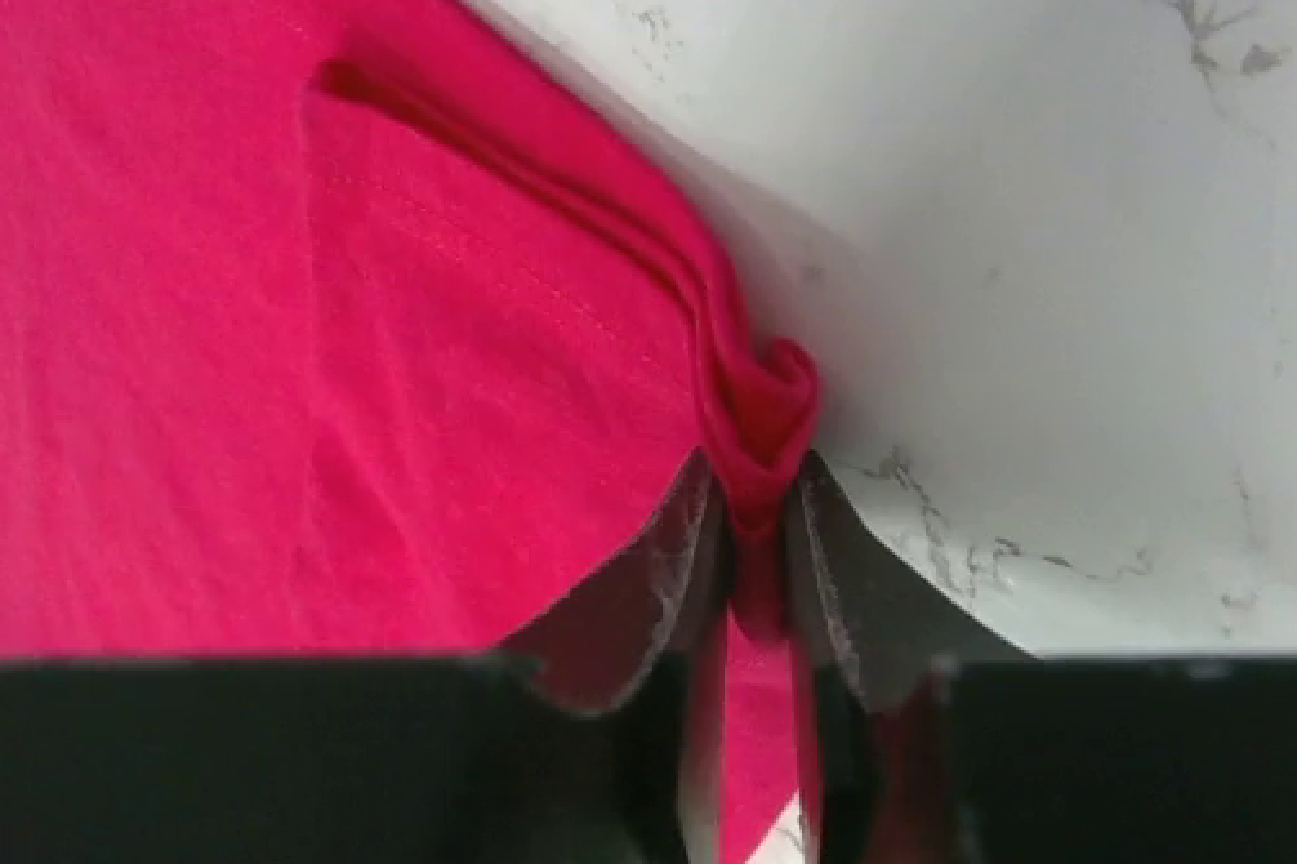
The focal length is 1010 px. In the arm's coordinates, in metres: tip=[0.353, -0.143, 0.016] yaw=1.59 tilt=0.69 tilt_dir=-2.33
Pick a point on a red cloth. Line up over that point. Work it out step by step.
Red cloth: at (344, 341)
Where the gripper would land: (758, 473)
Gap right in the image ≈ -0.090 m
Gap up in the image ≈ 0.002 m
Image right, in the arm's axes = (cos(yaw), sin(yaw)) = (cos(1.59), sin(1.59)) = (-0.019, 1.000)
Image up, in the arm's axes = (-sin(yaw), cos(yaw)) = (-1.000, -0.019)
Move = gap right · image right + gap up · image up = -0.090 · (-0.019, 1.000) + 0.002 · (-1.000, -0.019) = (0.000, -0.090) m
Target = tip + move = (0.353, -0.143) + (0.000, -0.090) = (0.353, -0.233) m
Distance to move = √(0.000² + (-0.090)²) = 0.090 m
Lined up to begin with (within 0.02 m)? 0.090 ≥ 0.02, so no
